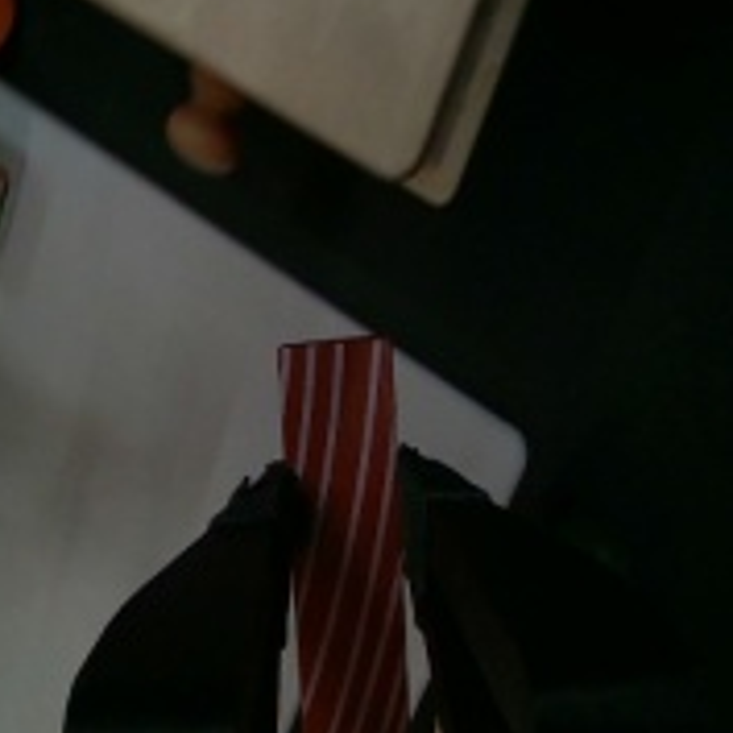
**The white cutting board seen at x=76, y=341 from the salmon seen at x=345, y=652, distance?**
about 0.184 m

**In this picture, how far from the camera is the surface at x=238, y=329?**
about 0.247 m

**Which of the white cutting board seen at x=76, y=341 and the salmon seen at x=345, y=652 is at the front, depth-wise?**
the salmon

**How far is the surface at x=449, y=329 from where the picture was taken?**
about 0.235 m

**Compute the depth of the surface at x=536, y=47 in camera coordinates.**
about 0.221 m

